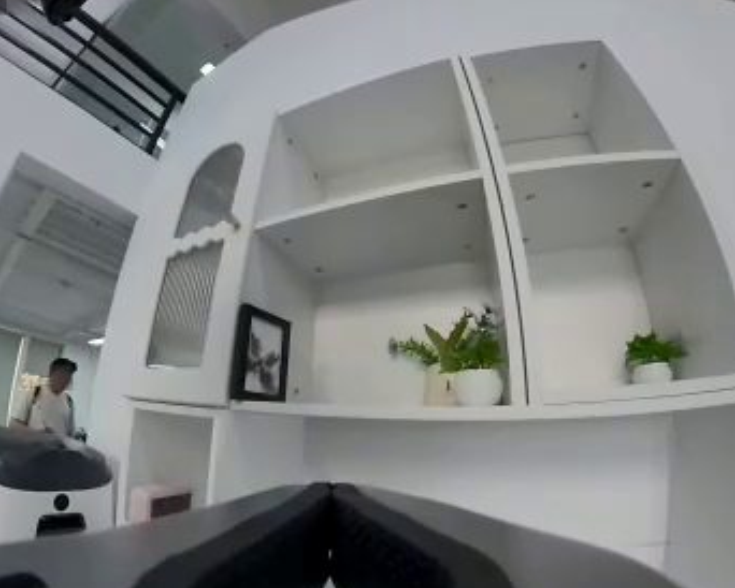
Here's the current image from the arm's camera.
hey which is further back, the point at (x=114, y=138) or the point at (x=476, y=471)
=> the point at (x=114, y=138)
how much deeper in the frame is the point at (x=306, y=41) than the point at (x=441, y=43)
[inches] Roughly is fine. Say it as you would aloud.
=> nineteen inches
Tell me whether the point at (x=465, y=89) is closer to the camera than the point at (x=246, y=408).
=> nope
